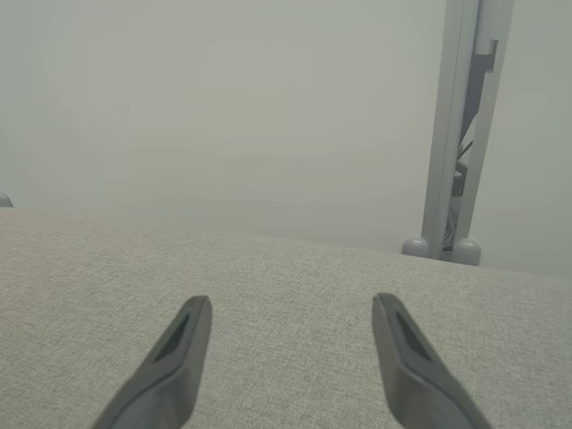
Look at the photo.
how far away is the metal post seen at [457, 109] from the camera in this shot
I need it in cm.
53.8 centimetres
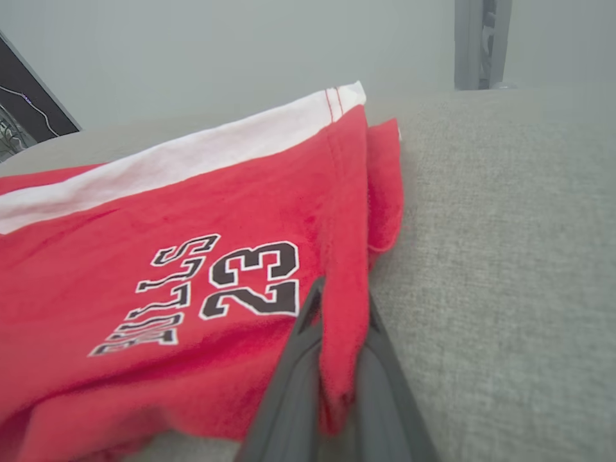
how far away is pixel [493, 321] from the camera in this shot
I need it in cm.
8.4 centimetres
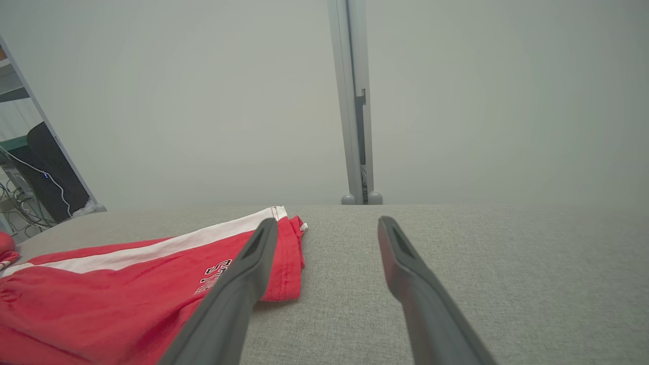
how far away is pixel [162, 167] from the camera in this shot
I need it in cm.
79.0 centimetres
